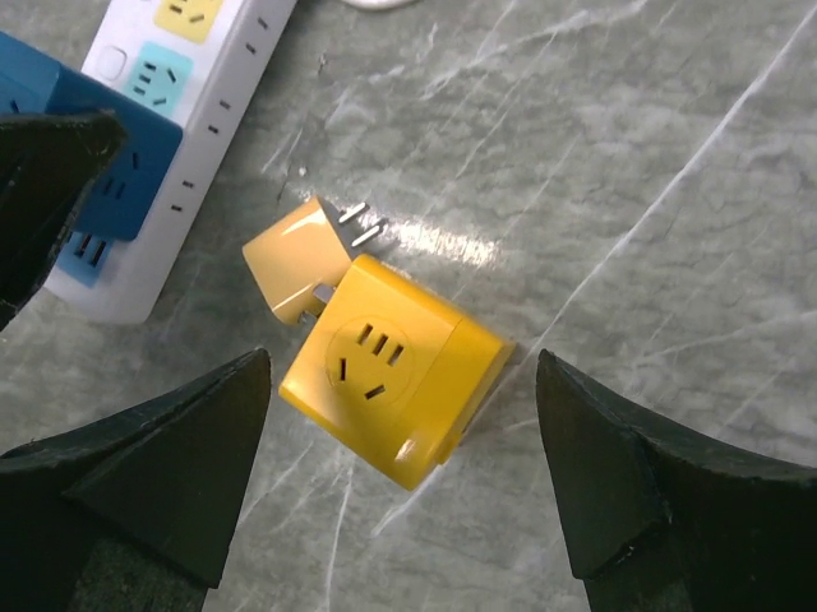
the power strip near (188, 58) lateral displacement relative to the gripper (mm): left: 101
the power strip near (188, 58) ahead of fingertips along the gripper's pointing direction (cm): 14.9
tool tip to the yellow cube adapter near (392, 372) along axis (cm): 0.7
